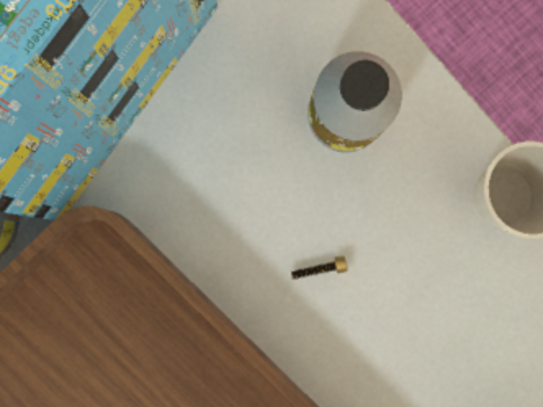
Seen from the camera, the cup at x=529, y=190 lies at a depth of 71 centimetres.
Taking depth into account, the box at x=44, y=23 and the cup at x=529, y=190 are 42 centimetres apart.
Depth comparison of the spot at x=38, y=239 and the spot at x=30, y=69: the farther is the spot at x=38, y=239.
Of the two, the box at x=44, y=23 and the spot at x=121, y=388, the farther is the spot at x=121, y=388.
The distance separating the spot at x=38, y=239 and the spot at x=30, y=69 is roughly 25 centimetres.
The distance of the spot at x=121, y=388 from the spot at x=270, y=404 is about 11 centimetres.
